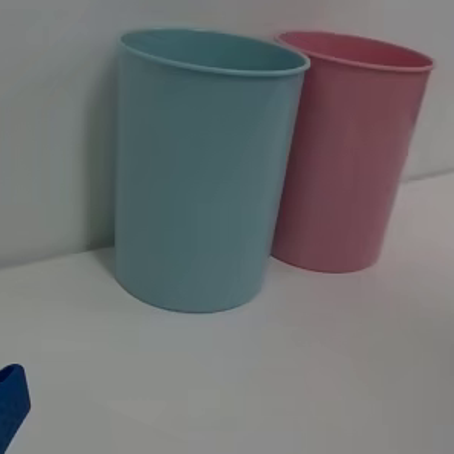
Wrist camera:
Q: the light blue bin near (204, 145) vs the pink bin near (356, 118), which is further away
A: pink bin
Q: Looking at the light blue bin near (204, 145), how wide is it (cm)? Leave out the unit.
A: 14.1
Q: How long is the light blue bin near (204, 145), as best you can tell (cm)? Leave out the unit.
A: 26.6
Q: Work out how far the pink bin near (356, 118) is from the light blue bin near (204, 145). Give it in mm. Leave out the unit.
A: 166
